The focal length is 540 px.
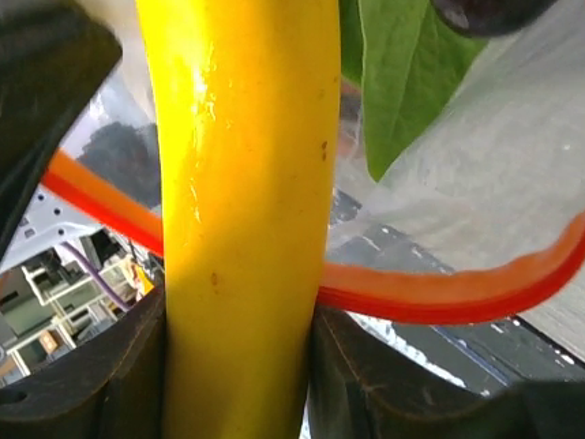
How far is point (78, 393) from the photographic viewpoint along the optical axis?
7.0 cm

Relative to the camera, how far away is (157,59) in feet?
0.322

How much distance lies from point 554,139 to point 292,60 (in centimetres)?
22.1

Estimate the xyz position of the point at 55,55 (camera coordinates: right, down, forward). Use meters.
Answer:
(-0.046, -0.032, 0.101)

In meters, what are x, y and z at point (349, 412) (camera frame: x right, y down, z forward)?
(0.009, 0.029, 0.081)

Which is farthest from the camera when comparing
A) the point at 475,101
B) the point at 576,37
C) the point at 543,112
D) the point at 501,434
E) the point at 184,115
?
the point at 475,101

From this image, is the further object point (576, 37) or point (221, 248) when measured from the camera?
point (576, 37)

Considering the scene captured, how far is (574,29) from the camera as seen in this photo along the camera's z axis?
23.7 cm

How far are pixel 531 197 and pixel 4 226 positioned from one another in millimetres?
270

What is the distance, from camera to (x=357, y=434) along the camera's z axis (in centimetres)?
7.5

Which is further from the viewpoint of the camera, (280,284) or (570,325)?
(570,325)

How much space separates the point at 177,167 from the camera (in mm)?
103

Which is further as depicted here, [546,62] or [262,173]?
[546,62]

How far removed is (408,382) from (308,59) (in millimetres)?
57

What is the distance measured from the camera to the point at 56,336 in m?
4.188

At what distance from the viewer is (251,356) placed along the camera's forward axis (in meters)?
0.110

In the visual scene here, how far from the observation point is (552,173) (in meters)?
0.285

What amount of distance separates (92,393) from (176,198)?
0.045m

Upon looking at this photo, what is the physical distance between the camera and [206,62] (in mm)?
93

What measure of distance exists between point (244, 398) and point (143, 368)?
2.6 centimetres

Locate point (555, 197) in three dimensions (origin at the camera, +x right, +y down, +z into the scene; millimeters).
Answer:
(137, -12, 292)

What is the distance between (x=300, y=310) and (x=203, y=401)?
0.029 m

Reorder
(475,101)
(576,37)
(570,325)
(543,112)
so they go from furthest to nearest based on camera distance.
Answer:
1. (570,325)
2. (475,101)
3. (543,112)
4. (576,37)
